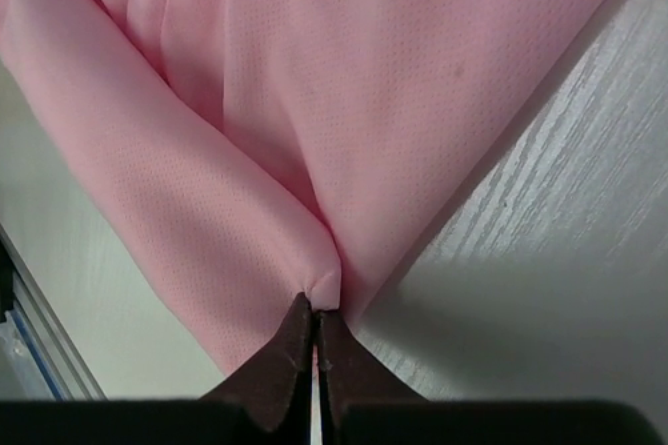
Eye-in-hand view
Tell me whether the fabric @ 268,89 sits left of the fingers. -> Yes.
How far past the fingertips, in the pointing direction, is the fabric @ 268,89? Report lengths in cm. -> 4 cm.
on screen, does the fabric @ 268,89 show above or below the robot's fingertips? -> Above.
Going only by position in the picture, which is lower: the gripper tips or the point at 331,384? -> The point at 331,384.
